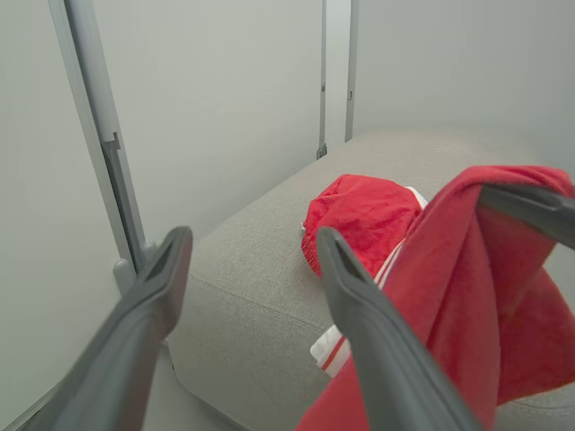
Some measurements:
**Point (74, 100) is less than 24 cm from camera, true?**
No.

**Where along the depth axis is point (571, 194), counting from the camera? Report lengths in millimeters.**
124 mm, roughly.

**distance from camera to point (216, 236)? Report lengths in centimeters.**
Maybe 54.3 cm.

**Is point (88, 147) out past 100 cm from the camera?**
No.

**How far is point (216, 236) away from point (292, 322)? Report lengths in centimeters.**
It's about 22.4 cm.

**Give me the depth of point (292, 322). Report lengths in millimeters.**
About 380 mm.

